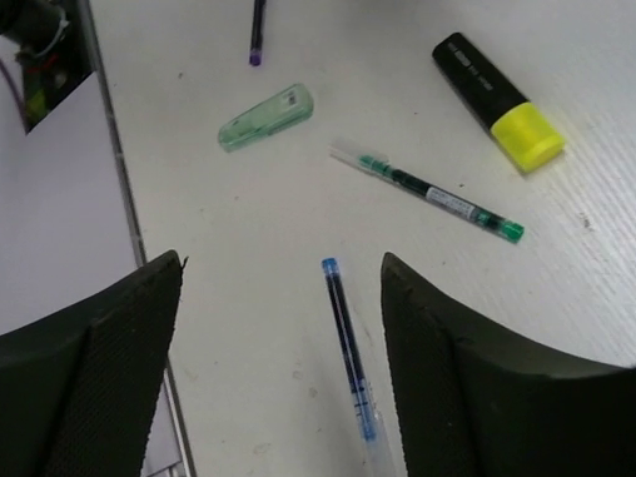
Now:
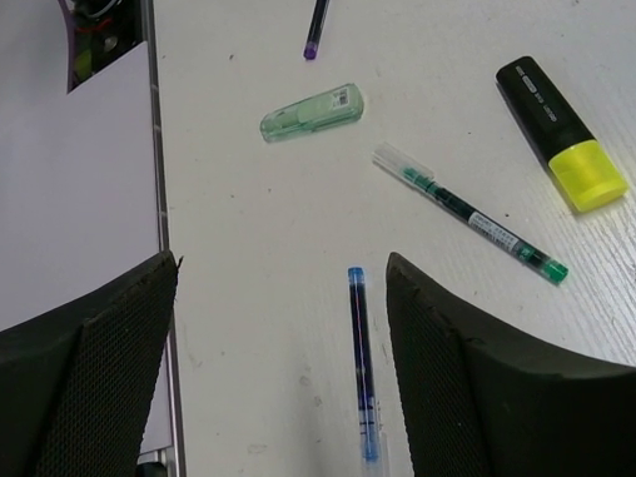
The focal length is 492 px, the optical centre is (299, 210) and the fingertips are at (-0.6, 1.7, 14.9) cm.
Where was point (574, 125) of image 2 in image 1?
[508, 91]
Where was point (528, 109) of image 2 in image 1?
[466, 82]
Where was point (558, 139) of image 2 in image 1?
[496, 106]
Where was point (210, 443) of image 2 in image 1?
[218, 451]
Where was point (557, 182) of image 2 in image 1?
[502, 146]
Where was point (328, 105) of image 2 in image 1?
[279, 108]
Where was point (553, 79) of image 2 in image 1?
[484, 51]
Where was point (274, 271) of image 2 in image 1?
[253, 274]
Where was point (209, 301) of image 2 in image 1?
[196, 314]
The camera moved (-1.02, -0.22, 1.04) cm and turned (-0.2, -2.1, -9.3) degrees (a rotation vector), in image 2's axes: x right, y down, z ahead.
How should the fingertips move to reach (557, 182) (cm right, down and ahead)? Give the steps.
Match in image 1: (502, 146)
Lens distortion: small
Without the rotation = (502, 146) rotated by (0.2, 2.1, 9.3) degrees = (531, 179)
Parallax in x = 531 - 557 = -26 px
Pixels from centre = 531 - 299 = 232 px
Depth = (focal length * move right - pixels from centre * move ahead) / parallax = (492 * (-1.02) - 232 * 1.04) / (-26) = (-501.84 - 241.28) / (-26) = -743.12 / (-26) = 28.6 cm
Right of the camera = (x - centre x) * depth / focal length = (557 - 299) * 28.6 / 492 = 15.0 cm
Down from the camera = (y - centre y) * depth / focal length = (182 - 210) * 28.6 / 492 = -1.6 cm
Offset = (right, down, depth) - fingertips = (15.0, -1.6, 28.6) - (-0.6, 1.7, 14.9) = (15.6, -3.3, 13.7) cm
Would the fingertips close on that exact spot? no
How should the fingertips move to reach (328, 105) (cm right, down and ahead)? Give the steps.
Match in image 1: (279, 108)
Lens distortion: small
Without the rotation = (279, 108) rotated by (0.2, 2.1, 9.3) degrees = (314, 106)
Parallax in x = 314 - 328 = -14 px
Pixels from centre = 314 - 299 = 15 px
Depth = (focal length * move right - pixels from centre * move ahead) / parallax = (492 * (-1.02) - 15 * 1.04) / (-14) = (-501.84 - 15.6) / (-14) = -517.44 / (-14) = 37.0 cm
Right of the camera = (x - centre x) * depth / focal length = (328 - 299) * 37.0 / 492 = 2.2 cm
Down from the camera = (y - centre y) * depth / focal length = (105 - 210) * 37.0 / 492 = -7.9 cm
Offset = (right, down, depth) - fingertips = (2.2, -7.9, 37.0) - (-0.6, 1.7, 14.9) = (2.8, -9.6, 22.1) cm
Would the fingertips close on that exact spot? no
